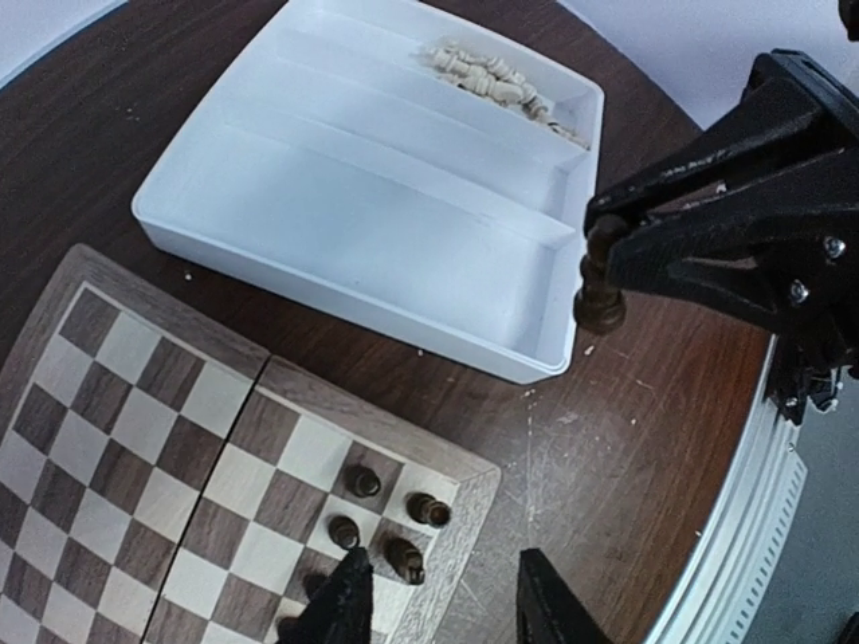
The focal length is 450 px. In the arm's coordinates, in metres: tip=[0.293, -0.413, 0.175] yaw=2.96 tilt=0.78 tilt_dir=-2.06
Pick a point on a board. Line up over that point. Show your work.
Board: pixel (177, 462)
Going straight down, the gripper lands at: (369, 515)
Gap right in the picture ≈ -0.101 m
Gap up in the picture ≈ 0.019 m
Picture right, in the arm's axes = (cos(yaw), sin(yaw)) = (cos(2.96), sin(2.96)) = (-0.984, 0.181)
Picture up, in the arm's axes = (-sin(yaw), cos(yaw)) = (-0.181, -0.984)
Move = gap right * picture right + gap up * picture up = -0.101 * (-0.984, 0.181) + 0.019 * (-0.181, -0.984) = (0.096, -0.037) m
Target = tip + move = (0.293, -0.413) + (0.096, -0.037) = (0.389, -0.450) m
Length of the move = sqrt(0.096^2 + (-0.037)^2) = 0.103 m
Lined up already (within 0.02 m)? 0.103 >= 0.02, so no
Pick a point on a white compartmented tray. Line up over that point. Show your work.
White compartmented tray: pixel (336, 177)
Going straight down, the gripper lands at: (369, 515)
Gap right in the picture ≈ -0.034 m
Gap up in the picture ≈ 0.209 m
Picture right, in the arm's axes = (cos(yaw), sin(yaw)) = (cos(2.96), sin(2.96)) = (-0.984, 0.181)
Picture up, in the arm's axes = (-sin(yaw), cos(yaw)) = (-0.181, -0.984)
Move = gap right * picture right + gap up * picture up = -0.034 * (-0.984, 0.181) + 0.209 * (-0.181, -0.984) = (-0.004, -0.212) m
Target = tip + move = (0.293, -0.413) + (-0.004, -0.212) = (0.289, -0.625) m
Length of the move = sqrt((-0.004)^2 + (-0.212)^2) = 0.212 m
Lined up already (within 0.02 m)? 0.212 >= 0.02, so no
